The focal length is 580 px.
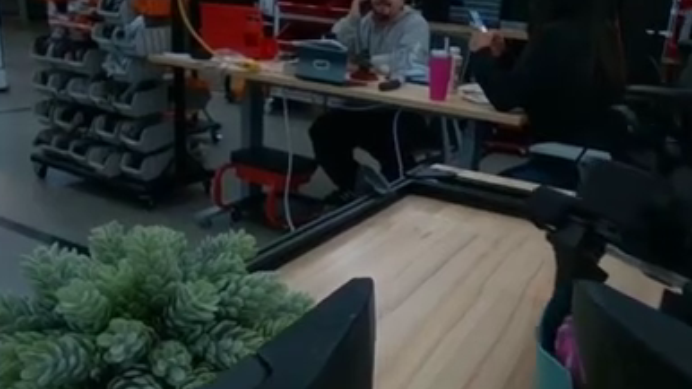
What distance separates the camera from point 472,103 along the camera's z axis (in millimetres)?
2238

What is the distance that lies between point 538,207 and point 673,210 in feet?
0.345

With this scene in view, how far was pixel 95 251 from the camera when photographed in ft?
0.913

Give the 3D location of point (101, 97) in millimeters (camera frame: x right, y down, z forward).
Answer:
(-1293, -515, 3306)

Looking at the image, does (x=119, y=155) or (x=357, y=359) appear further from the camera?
(x=119, y=155)

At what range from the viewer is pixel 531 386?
1.330ft

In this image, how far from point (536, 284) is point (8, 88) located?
547.7 centimetres

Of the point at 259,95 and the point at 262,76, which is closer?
the point at 262,76

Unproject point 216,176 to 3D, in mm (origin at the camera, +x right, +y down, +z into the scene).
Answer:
(-680, -93, 3219)

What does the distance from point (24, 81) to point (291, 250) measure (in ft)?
17.743

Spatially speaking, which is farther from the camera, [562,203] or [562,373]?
[562,203]

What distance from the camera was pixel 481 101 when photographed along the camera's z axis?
223.3cm

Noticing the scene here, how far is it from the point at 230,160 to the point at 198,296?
2942 mm

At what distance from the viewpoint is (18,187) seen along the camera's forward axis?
330.7 cm

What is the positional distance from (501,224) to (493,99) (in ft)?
4.774

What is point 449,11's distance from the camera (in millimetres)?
4602

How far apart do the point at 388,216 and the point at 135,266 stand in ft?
1.678

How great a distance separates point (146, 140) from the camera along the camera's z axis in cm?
326.0

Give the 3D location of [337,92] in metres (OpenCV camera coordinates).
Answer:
(-0.026, -0.431, 2.499)

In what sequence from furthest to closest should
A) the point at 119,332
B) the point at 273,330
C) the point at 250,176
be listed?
the point at 250,176 > the point at 273,330 > the point at 119,332

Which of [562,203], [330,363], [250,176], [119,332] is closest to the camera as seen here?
[330,363]

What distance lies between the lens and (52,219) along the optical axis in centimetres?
291.4

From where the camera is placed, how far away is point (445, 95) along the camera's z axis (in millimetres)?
2337
